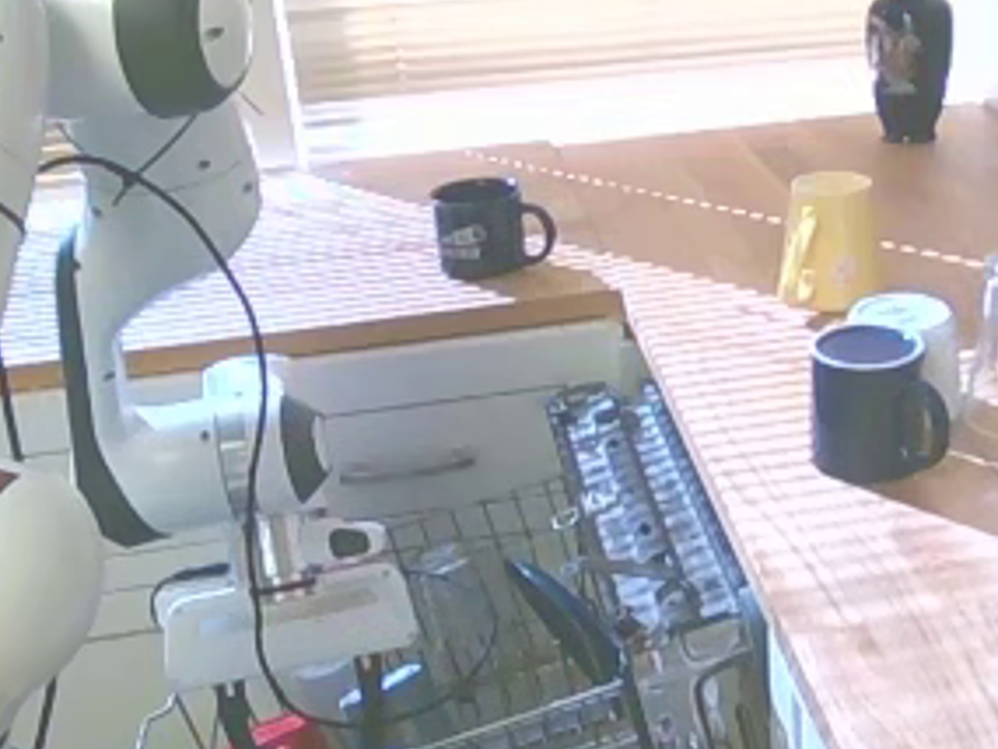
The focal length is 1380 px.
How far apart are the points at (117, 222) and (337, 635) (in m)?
0.408
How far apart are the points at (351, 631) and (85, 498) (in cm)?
24.4
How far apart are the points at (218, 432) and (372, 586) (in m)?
0.200
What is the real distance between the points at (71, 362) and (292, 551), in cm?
24.7
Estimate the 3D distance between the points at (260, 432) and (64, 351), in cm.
14.8
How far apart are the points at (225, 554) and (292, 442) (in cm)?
14.9
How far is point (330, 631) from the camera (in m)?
1.118
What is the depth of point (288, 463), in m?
1.013
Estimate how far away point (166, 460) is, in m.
0.992
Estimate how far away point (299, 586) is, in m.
1.108
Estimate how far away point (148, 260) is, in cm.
88.6
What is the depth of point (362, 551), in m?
1.113
